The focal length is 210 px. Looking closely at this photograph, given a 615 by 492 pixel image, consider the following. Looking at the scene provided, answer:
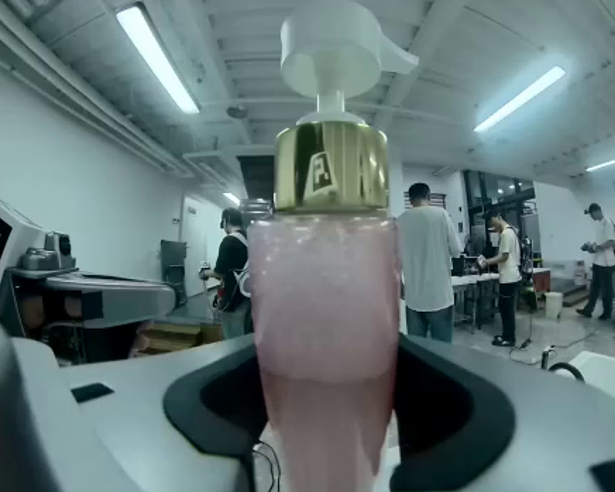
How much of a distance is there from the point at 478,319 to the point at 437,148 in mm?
2714

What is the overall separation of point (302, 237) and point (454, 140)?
3.616 meters

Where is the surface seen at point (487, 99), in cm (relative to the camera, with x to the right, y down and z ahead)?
(195.3, -163.6, 153.2)

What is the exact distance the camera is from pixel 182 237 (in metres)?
4.023

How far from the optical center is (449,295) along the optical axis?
53.09 inches

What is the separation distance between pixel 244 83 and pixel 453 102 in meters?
2.312

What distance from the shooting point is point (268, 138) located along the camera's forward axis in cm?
286.3

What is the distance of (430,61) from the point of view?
4.264 feet

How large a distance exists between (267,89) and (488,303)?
4.418 m

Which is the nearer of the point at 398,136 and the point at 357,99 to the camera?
the point at 357,99

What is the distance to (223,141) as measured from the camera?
9.891 ft

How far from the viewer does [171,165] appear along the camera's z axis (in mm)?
2996

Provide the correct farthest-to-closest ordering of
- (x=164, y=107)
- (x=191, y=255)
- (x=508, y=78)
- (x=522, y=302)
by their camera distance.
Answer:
1. (x=191, y=255)
2. (x=522, y=302)
3. (x=164, y=107)
4. (x=508, y=78)

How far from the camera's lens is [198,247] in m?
4.561

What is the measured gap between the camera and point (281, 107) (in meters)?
2.271

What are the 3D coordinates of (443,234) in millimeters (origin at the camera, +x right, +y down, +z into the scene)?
(973, -71, 1335)

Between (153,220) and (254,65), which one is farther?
(153,220)

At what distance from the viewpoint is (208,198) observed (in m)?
4.944

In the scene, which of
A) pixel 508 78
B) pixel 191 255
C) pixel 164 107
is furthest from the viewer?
pixel 191 255

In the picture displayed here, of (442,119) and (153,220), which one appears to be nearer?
(442,119)

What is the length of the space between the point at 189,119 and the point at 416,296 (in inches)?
128.52

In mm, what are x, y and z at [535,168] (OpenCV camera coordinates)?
(4426, -1482, 2593)

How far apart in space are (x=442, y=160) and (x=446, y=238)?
7.153 feet
